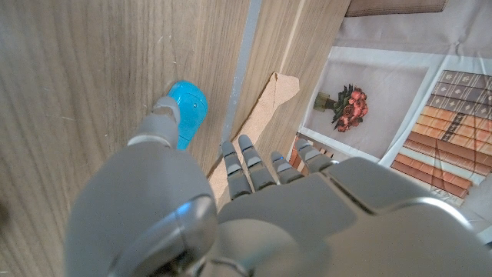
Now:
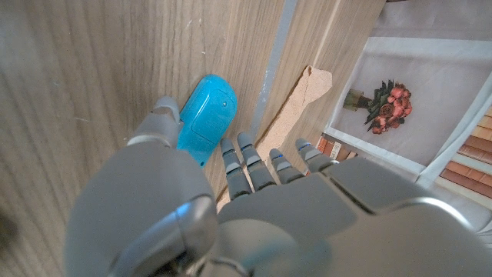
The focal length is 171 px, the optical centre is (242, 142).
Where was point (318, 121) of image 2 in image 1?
[291, 121]
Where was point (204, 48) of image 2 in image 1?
[175, 59]
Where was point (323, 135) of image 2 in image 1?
[297, 134]
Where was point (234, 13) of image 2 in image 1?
[201, 30]
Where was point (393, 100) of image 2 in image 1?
[353, 102]
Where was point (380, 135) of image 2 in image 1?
[344, 133]
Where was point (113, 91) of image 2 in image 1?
[95, 95]
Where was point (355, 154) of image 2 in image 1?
[325, 150]
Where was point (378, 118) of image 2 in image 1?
[342, 118]
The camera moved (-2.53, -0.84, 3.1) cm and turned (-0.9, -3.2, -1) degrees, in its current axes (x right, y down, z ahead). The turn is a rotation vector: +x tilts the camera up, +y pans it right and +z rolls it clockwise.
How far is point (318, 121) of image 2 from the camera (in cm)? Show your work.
Match in image 1: (291, 121)
Lens distortion: small
Corrected for the turn = (291, 121) rotated by (0.9, 3.2, 1) degrees = (302, 119)
Disparity in x = 302 - 318 = -16 px
Pixels from centre = 302 - 242 = 60 px
Depth = (focal length * move right - pixels from centre * move ahead) / disparity = (171 * (-2.53) - 60 * 3.1) / (-16) = (-432.63 - 186) / (-16) = -618.63 / (-16) = 38.7 cm
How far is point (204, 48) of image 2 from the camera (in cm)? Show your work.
Match in image 1: (175, 59)
Lens distortion: small, but non-square pixels can throw off triangulation
Estimated depth ~ 15.0 cm
